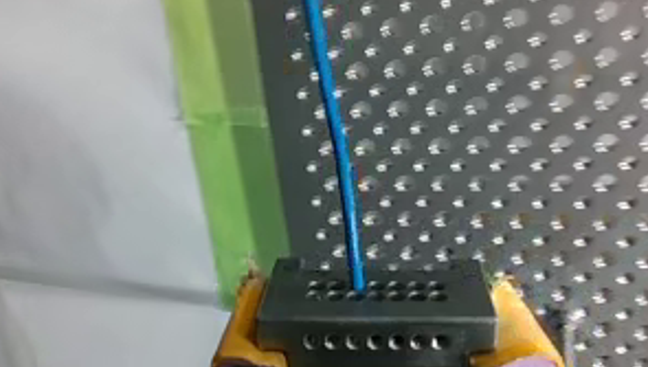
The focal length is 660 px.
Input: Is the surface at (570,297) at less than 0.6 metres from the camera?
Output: yes
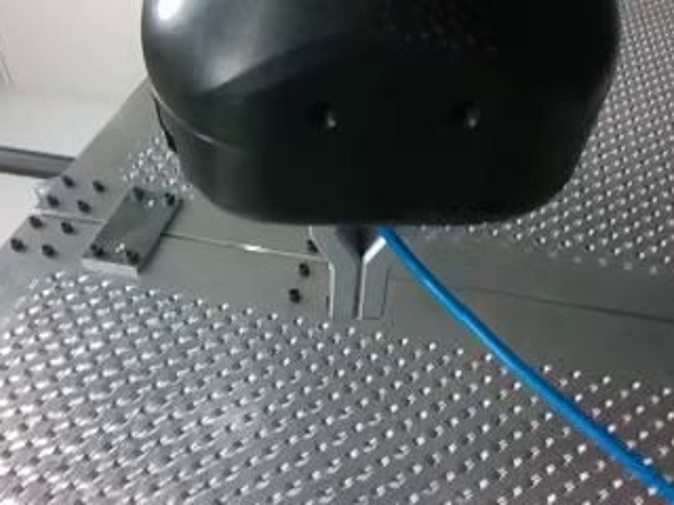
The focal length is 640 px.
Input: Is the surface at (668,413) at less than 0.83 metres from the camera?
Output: yes
